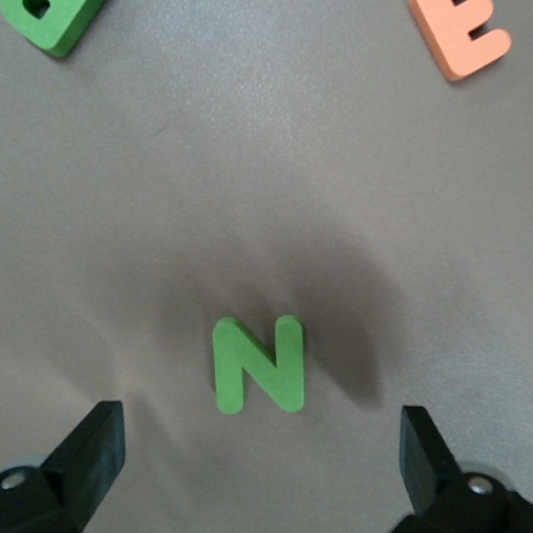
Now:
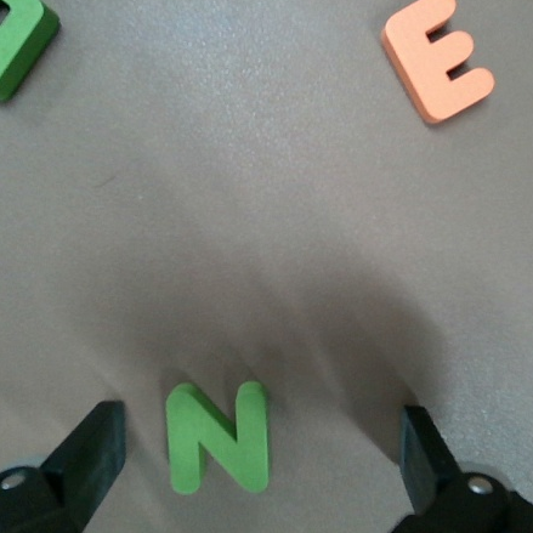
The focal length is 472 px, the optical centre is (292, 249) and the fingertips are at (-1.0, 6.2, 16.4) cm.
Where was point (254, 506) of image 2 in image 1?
[289, 427]
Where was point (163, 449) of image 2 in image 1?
[208, 376]
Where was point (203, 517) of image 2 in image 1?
[244, 436]
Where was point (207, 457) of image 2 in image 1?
[249, 380]
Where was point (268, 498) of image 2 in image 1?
[303, 419]
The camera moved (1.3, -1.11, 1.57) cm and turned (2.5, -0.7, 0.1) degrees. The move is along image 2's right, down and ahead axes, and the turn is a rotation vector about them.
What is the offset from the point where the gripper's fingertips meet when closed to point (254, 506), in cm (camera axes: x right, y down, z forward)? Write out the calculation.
Same point in image 1: (289, 427)
Lens distortion: small
Corrected for the turn = (289, 427) rotated by (-2.5, 0.7, -0.1) degrees = (295, 451)
Disparity in y = 451 - 506 = -55 px
Pixels from centre = 451 - 249 = 202 px
Depth = (focal length * move down - pixels from centre * move ahead) / disparity = (472 * (-1.11) - 202 * 1.57) / (-55) = (-523.92 - 317.14) / (-55) = -841.06 / (-55) = 15.3 cm
Right of the camera = (x - centre x) * depth / focal length = (254 - 292) * 15.3 / 472 = -1.2 cm
Down from the camera = (y - centre y) * depth / focal length = (506 - 249) * 15.3 / 472 = 8.3 cm
From the fingertips = (right, down, depth) - fingertips = (-1.2, 8.3, 15.3) - (-1.0, 6.2, 16.4) = (-0.2, 2.1, -1.1) cm
Between the fingers? no
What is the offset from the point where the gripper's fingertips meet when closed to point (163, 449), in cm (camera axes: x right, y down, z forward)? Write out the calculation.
Same point in image 1: (208, 376)
Lens distortion: small
Corrected for the turn = (208, 376) rotated by (-2.5, 0.7, -0.1) degrees = (213, 398)
Disparity in y = 398 - 449 = -51 px
Pixels from centre = 398 - 249 = 149 px
Depth = (focal length * move down - pixels from centre * move ahead) / disparity = (472 * (-1.11) - 149 * 1.57) / (-51) = (-523.92 - 233.93) / (-51) = -757.85 / (-51) = 14.9 cm
Right of the camera = (x - centre x) * depth / focal length = (163 - 292) * 14.9 / 472 = -4.1 cm
Down from the camera = (y - centre y) * depth / focal length = (449 - 249) * 14.9 / 472 = 6.3 cm
From the fingertips = (right, down, depth) - fingertips = (-4.1, 6.3, 14.9) - (-1.0, 6.2, 16.4) = (-3.1, 0.1, -1.5) cm
Between the fingers? maybe
